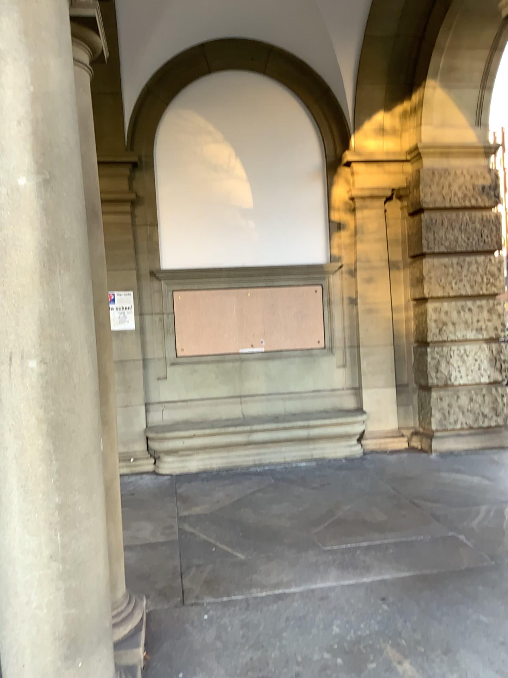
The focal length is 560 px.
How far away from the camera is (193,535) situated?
13.5ft

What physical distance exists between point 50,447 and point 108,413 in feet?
2.49

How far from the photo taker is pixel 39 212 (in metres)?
1.97

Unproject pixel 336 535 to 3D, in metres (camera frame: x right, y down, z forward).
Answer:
(0.59, 1.44, 3.98)

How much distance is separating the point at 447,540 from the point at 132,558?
2.13 meters

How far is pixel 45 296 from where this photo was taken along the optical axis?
1.96 m

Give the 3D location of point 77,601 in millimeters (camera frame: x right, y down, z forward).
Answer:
(-642, 983, 2043)

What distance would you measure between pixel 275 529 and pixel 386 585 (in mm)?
1076

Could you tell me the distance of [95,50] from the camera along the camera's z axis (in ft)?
9.39

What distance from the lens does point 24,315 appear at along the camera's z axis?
1.98 m

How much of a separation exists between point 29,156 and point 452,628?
2.87 metres

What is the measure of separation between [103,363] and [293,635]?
1661 millimetres

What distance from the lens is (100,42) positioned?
2848mm

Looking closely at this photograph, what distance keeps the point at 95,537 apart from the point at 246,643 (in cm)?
115

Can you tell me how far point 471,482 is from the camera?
16.3ft

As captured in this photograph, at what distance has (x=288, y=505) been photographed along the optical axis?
462 centimetres

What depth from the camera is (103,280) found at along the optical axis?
2.81 metres

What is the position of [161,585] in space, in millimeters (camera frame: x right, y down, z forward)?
(-551, 1527, 3373)
